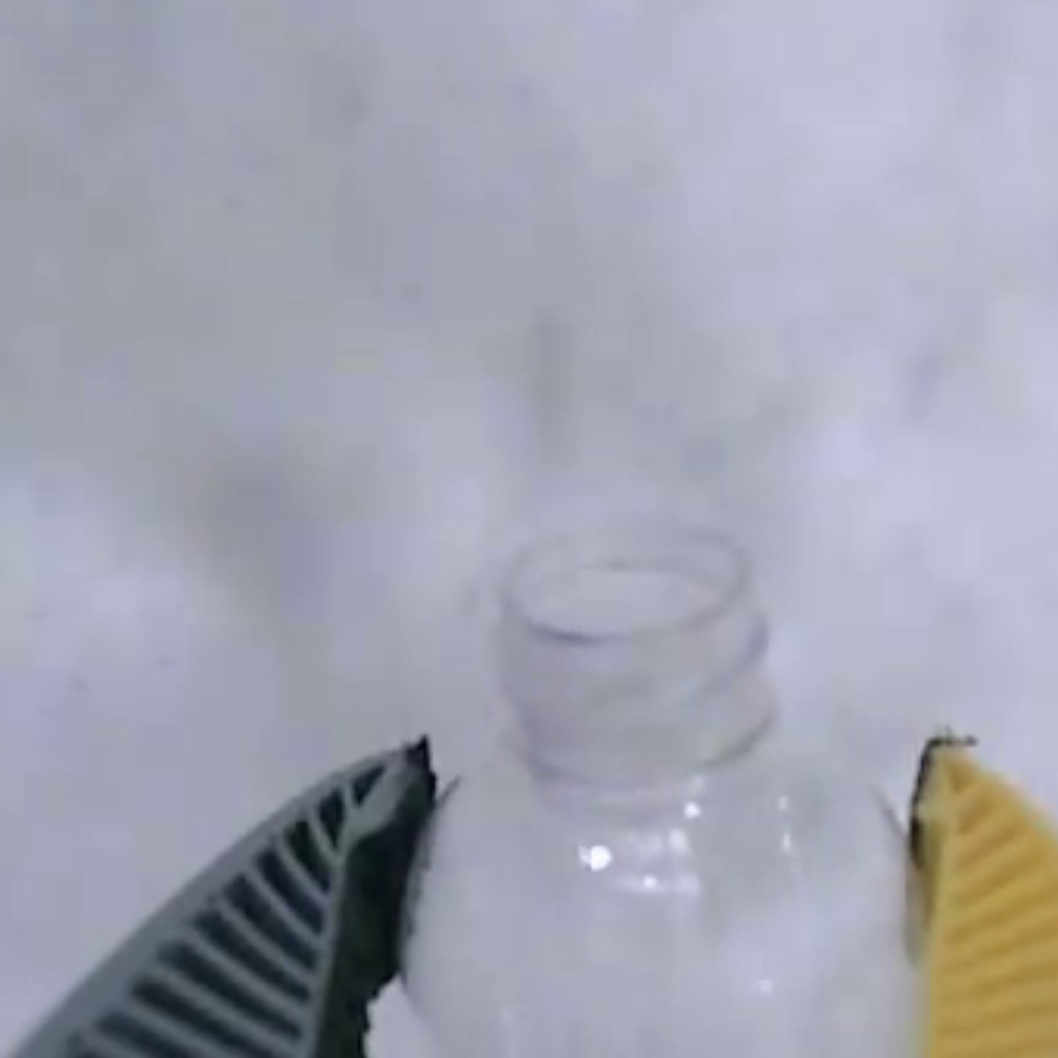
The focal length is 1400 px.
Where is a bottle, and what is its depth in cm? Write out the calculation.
Position in the image: (655, 969)
Edge pixels: (412, 921), (900, 921)
Size in pixels = 900 − 412 = 488 px
Physical size ≈ 4.2 cm
Distance from the camera = focal length × physical size ÷ size in pixels = 1400 × 4.2 ÷ 488 = 12.0 cm
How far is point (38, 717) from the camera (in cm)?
14.5
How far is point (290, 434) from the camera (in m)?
0.133
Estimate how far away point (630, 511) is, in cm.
13.6
